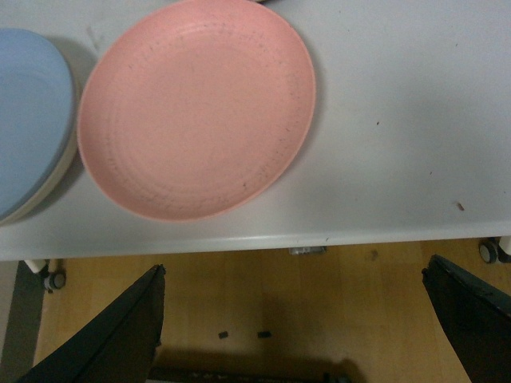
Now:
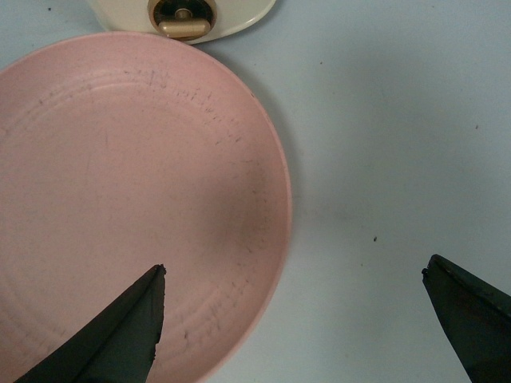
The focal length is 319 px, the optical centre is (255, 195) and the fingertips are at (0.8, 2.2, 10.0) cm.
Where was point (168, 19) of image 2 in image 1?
out of view
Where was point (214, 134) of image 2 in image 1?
[264, 60]
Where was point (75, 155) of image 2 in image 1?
[172, 80]
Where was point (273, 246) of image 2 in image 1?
[303, 124]
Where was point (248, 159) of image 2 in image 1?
[287, 73]
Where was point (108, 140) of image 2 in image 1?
[194, 69]
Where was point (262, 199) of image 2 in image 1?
[297, 97]
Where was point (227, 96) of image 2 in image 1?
[273, 33]
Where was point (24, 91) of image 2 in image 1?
[141, 41]
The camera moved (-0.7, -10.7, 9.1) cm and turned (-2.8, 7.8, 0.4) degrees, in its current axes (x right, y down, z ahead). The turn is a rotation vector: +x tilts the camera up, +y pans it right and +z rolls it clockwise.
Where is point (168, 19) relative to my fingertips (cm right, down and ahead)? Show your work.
Same point in image 1: out of view, so can't triangulate
Estimated depth ≈ 19.2 cm
Right of the camera = (x - centre x) × depth / focal length = (168 - 255) × 19.2 / 319 = -5.2 cm
Down from the camera = (y - centre y) × depth / focal length = (19 - 195) × 19.2 / 319 = -10.6 cm
From the fingertips = (right, down, depth) - fingertips = (-5.2, -10.6, 19.2) - (0.8, 2.2, 10.0) = (-6.0, -12.8, 9.2) cm
Would closing now pinch that exact spot? no
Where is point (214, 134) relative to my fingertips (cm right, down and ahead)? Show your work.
Same point in image 1: (264, 60)
Lens distortion: small
Without the rotation = (264, 60) rotated by (2.8, -7.8, -0.4) degrees = (219, 40)
Disparity in y = 40 - 134 = -94 px
Pixels from centre = 40 - 195 = -155 px
Depth = (focal length × move down - pixels from centre × move ahead) / disparity = (319 × (-10.7) - (-155) × 9.1) / (-94) = (-3413.3 - (-1410.5)) / (-94) = -2002.8 / (-94) = 21.3 cm
Right of the camera = (x - centre x) × depth / focal length = (214 - 255) × 21.3 / 319 = -2.7 cm
Down from the camera = (y - centre y) × depth / focal length = (134 - 195) × 21.3 / 319 = -4.1 cm
From the fingertips = (right, down, depth) - fingertips = (-2.7, -4.1, 21.3) - (0.8, 2.2, 10.0) = (-3.5, -6.3, 11.3) cm
Would closing now pinch that exact spot? no
